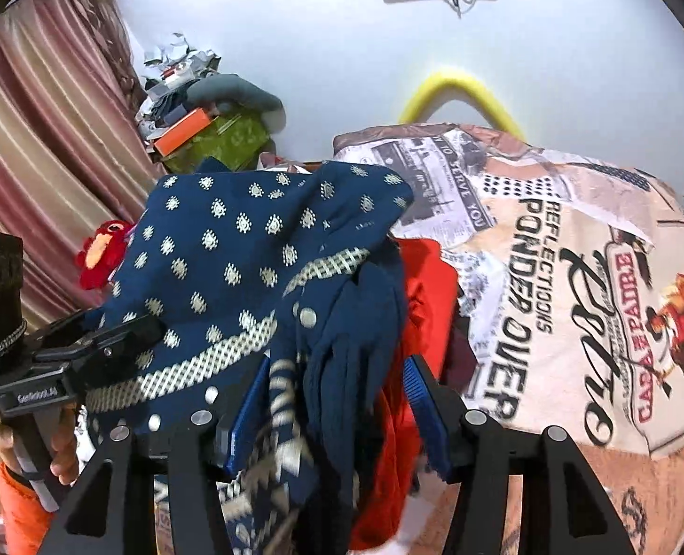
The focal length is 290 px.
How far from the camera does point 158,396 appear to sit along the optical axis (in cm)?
12.0

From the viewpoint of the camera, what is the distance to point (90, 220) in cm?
107.9

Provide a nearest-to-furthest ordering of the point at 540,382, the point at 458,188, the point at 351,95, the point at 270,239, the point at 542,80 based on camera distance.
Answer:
the point at 270,239, the point at 540,382, the point at 458,188, the point at 542,80, the point at 351,95

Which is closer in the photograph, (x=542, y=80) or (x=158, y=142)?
(x=542, y=80)

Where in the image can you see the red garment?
[429, 280]

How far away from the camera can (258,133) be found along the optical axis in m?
1.41

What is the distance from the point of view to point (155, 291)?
0.429ft

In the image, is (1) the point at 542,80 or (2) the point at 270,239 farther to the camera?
(1) the point at 542,80

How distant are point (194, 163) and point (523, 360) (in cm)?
148.5

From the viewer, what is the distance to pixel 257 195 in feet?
0.53

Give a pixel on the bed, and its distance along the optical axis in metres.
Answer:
(579, 271), 0.303 metres

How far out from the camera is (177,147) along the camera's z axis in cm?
109.9

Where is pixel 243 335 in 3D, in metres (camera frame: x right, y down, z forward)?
(-0.051, 0.030, 0.143)

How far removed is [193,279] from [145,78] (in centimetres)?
193.1

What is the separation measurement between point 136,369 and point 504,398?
29.8 cm

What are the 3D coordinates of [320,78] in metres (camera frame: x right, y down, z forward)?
(-0.093, -0.921, 1.111)

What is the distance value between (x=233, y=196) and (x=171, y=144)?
127.1 centimetres

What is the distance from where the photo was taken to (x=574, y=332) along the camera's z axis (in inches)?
9.55

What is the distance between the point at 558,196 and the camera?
1.095ft
